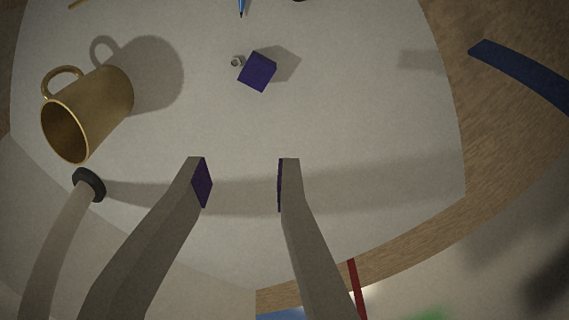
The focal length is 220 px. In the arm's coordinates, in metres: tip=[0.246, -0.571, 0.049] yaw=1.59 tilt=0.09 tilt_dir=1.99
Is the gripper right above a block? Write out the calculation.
Block: at (257, 71)
Where the gripper would land: (258, 79)
Gap right in the image ≈ -0.001 m
Gap up in the image ≈ 0.010 m
Image right, in the arm's axes = (cos(yaw), sin(yaw)) = (cos(1.59), sin(1.59)) = (-0.019, 1.000)
Image up, in the arm's axes = (-sin(yaw), cos(yaw)) = (-1.000, -0.019)
Move = gap right × image right + gap up × image up = -0.001 × (-0.019, 1.000) + 0.010 × (-1.000, -0.019) = (-0.010, -0.001) m
Target = tip + move = (0.246, -0.571) + (-0.010, -0.001) = (0.236, -0.572) m
Length of the move = √((-0.010)² + (-0.001)²) = 0.010 m
Lined up (within 0.02 m)? 0.010 < 0.02, so yes
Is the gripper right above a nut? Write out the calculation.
Nut: at (235, 66)
Where the gripper would land: (258, 79)
Gap right in the image ≈ -0.029 m
Gap up in the image ≈ 0.011 m
Image right, in the arm's axes = (cos(yaw), sin(yaw)) = (cos(1.59), sin(1.59)) = (-0.019, 1.000)
Image up, in the arm's axes = (-sin(yaw), cos(yaw)) = (-1.000, -0.019)
Move = gap right × image right + gap up × image up = -0.029 × (-0.019, 1.000) + 0.011 × (-1.000, -0.019) = (-0.010, -0.029) m
Target = tip + move = (0.246, -0.571) + (-0.010, -0.029) = (0.236, -0.600) m
Length of the move = √((-0.010)² + (-0.029)²) = 0.031 m
Lined up (within 0.02 m)? 0.031 ≥ 0.02, so no
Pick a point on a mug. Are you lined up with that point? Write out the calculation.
Mug: at (88, 106)
Where the gripper would land: (258, 79)
Gap right in the image ≈ -0.182 m
Gap up in the image ≈ 0.016 m, after correcting for the viewing angle (in raw pixels, the point is below the landing spot)
Image right, in the arm's axes = (cos(yaw), sin(yaw)) = (cos(1.59), sin(1.59)) = (-0.019, 1.000)
Image up, in the arm's axes = (-sin(yaw), cos(yaw)) = (-1.000, -0.019)
Move = gap right × image right + gap up × image up = -0.182 × (-0.019, 1.000) + 0.016 × (-1.000, -0.019) = (-0.013, -0.182) m
Target = tip + move = (0.246, -0.571) + (-0.013, -0.182) = (0.233, -0.753) m
Length of the move = √((-0.013)² + (-0.182)²) = 0.182 m
Lined up (within 0.02 m)? 0.182 ≥ 0.02, so no
